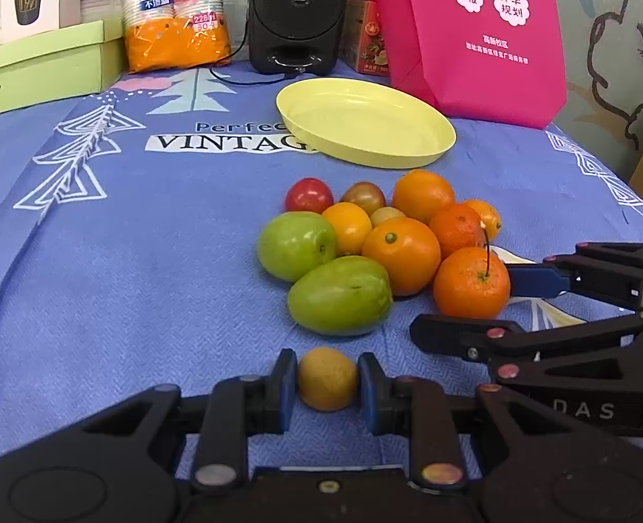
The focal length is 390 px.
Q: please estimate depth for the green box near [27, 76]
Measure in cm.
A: About 33.9 cm
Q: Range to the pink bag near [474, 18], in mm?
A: About 423 mm
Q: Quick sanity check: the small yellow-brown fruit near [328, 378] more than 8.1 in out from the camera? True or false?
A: False
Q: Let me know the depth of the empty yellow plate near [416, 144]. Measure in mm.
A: About 369 mm
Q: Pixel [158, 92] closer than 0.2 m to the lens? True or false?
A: False
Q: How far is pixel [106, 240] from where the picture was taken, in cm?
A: About 21.1 cm
